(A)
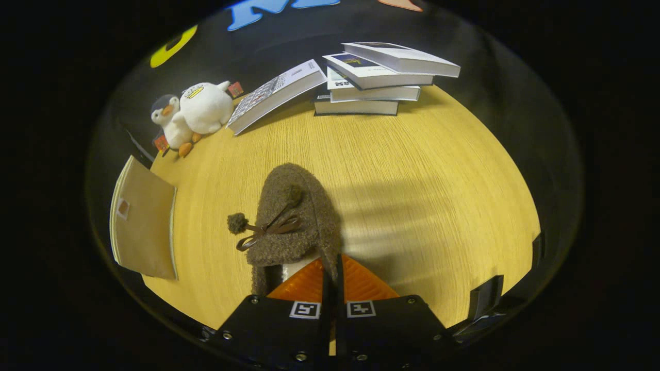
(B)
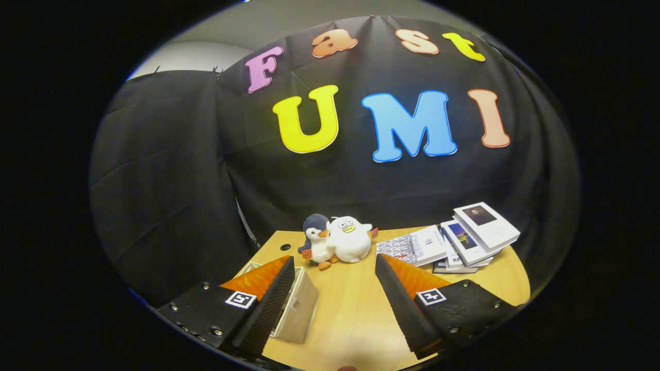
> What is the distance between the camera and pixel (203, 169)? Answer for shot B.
0.760 metres.
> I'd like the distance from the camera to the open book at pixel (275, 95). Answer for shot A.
0.258 metres.
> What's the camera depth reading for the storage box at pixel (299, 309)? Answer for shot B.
0.312 metres.
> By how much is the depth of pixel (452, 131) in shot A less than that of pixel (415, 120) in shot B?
0.285 metres.
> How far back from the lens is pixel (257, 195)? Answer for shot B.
0.937 metres.
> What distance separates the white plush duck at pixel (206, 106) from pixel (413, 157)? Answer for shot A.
0.490 metres.
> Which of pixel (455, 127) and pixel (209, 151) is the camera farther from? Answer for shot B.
Pixel (209, 151).
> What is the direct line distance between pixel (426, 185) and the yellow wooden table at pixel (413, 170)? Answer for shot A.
0.032 metres.
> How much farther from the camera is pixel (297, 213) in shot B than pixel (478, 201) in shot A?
0.702 metres.
